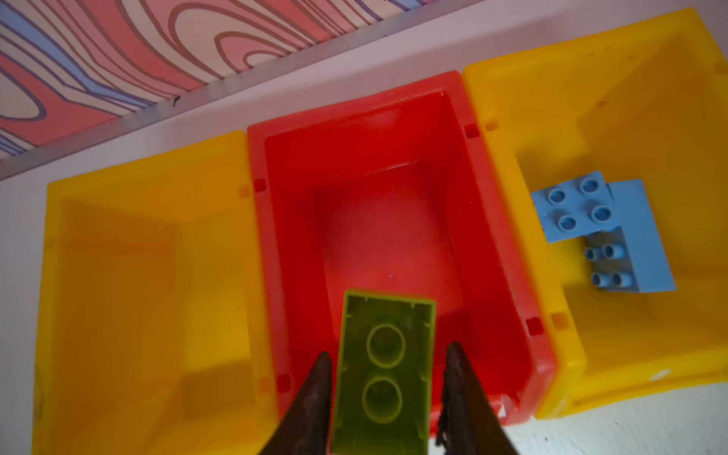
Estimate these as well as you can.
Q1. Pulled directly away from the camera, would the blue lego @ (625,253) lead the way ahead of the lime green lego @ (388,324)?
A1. yes

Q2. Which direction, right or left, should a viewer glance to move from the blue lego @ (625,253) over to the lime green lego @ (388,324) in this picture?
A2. left

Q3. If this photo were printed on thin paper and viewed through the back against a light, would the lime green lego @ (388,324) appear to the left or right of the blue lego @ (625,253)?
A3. right

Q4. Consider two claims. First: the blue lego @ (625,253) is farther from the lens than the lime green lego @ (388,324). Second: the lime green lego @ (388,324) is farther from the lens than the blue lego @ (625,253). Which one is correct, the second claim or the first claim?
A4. the first claim

